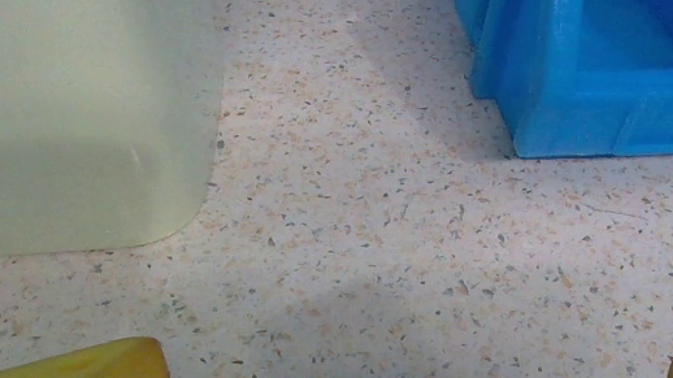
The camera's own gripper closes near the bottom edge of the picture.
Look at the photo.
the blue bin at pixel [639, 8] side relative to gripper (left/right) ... right
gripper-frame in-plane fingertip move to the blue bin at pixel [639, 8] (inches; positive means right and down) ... [5.7, -1.0]
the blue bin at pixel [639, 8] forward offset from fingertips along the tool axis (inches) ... 10.9
